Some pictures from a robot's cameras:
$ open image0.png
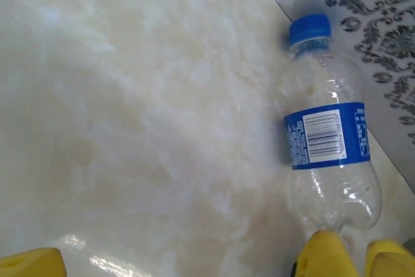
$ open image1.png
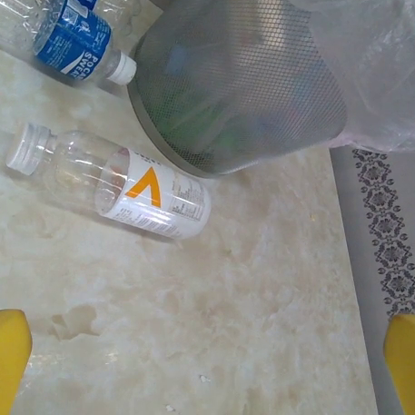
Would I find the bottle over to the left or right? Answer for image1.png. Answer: Left
